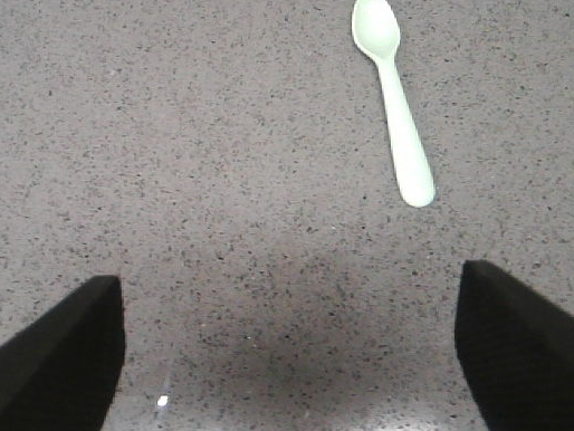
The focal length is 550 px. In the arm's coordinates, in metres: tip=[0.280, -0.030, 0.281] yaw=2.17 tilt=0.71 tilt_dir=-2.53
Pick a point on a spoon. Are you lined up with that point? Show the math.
Spoon: pixel (375, 29)
Where the gripper would land, going straight down: (284, 337)
Gap right in the image ≈ 0.062 m
Gap up in the image ≈ 0.203 m
Image right, in the arm's axes = (cos(yaw), sin(yaw)) = (cos(2.17), sin(2.17)) = (-0.564, 0.826)
Image up, in the arm's axes = (-sin(yaw), cos(yaw)) = (-0.826, -0.564)
Move = gap right × image right + gap up × image up = 0.062 × (-0.564, 0.826) + 0.203 × (-0.826, -0.564) = (-0.203, -0.063) m
Target = tip + move = (0.280, -0.030) + (-0.203, -0.063) = (0.077, -0.093) m
Distance to move = √((-0.203)² + (-0.063)²) = 0.213 m
Lined up (within 0.02 m)? 0.213 ≥ 0.02, so no
